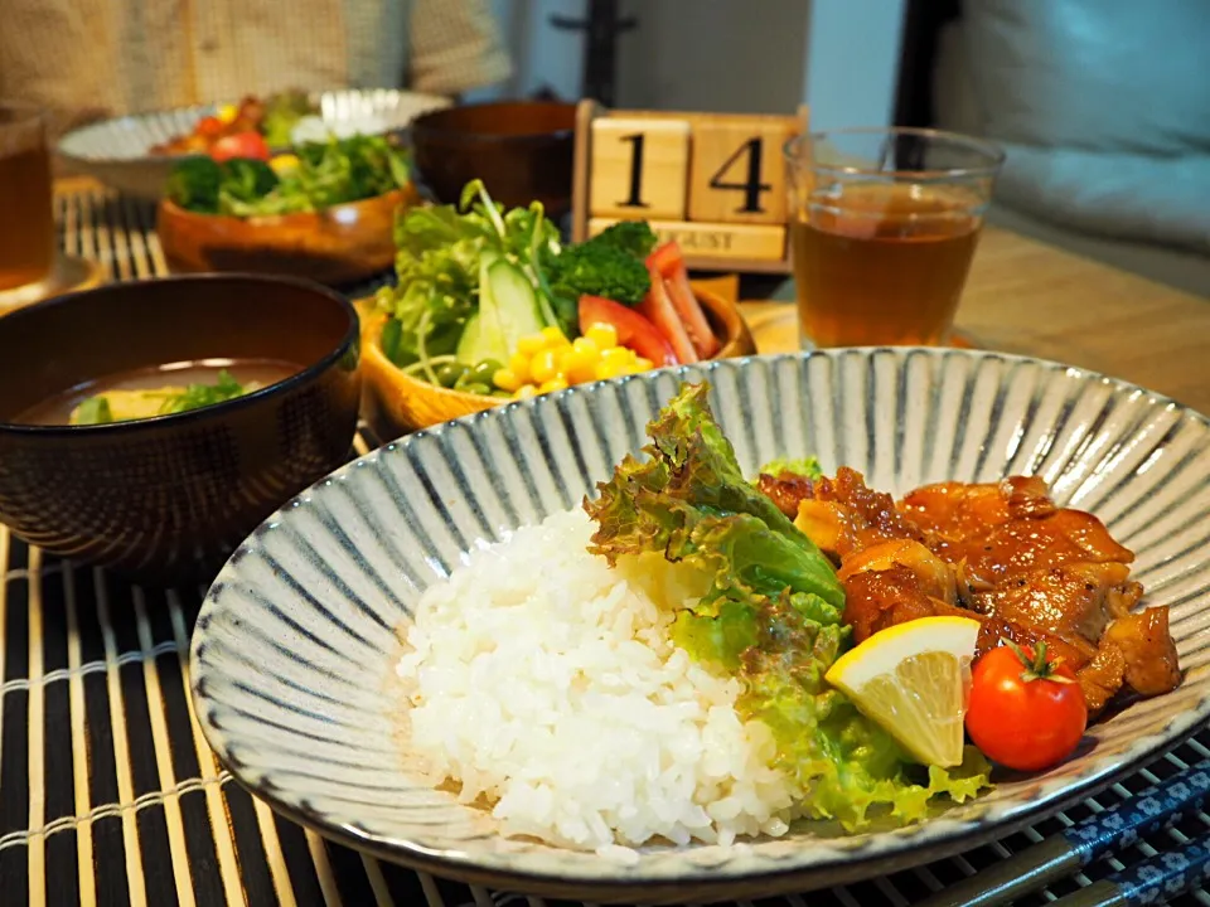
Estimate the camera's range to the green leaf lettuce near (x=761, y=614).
About 37.8 cm.
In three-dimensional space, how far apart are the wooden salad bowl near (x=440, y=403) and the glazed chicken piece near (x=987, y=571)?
About 19.4 cm.
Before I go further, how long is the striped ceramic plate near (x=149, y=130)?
About 22.3 cm.
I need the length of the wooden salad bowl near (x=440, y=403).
About 14.3 cm.
